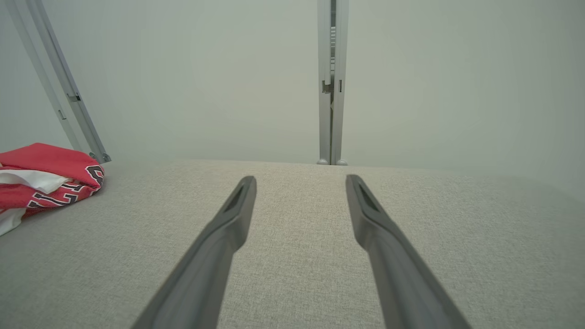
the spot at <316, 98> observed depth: 70.2 cm
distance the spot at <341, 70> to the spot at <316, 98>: 10.8 cm
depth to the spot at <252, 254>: 27.0 cm
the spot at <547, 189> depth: 36.9 cm
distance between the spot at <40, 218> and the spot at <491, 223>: 70.3 cm
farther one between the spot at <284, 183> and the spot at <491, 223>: the spot at <284, 183>
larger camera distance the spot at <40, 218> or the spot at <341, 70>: the spot at <341, 70>
